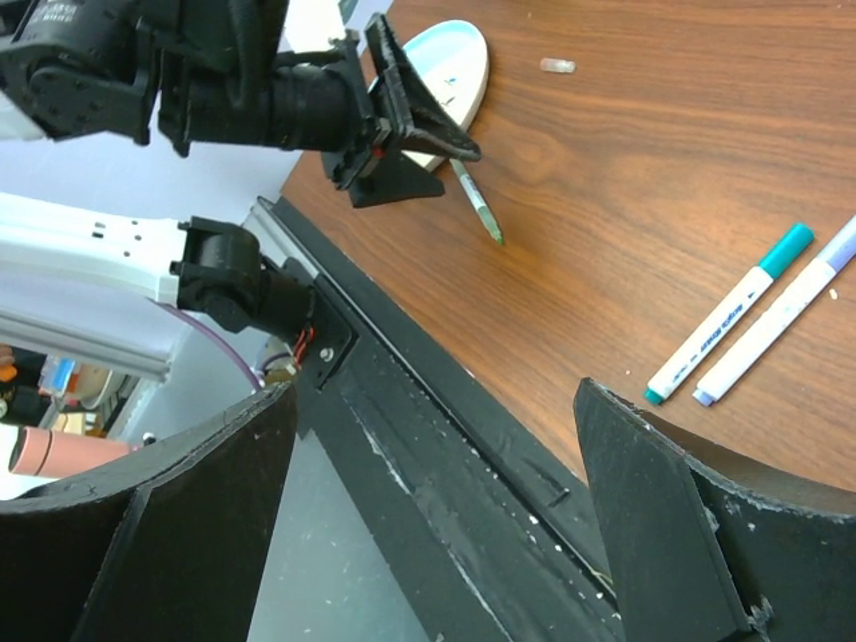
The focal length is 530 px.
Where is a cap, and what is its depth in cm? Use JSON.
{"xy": [797, 240], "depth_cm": 27.4}
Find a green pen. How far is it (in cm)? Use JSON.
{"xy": [468, 183], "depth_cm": 46.8}
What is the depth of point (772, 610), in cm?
6.1
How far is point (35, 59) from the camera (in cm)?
27.0
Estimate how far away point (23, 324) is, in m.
0.68
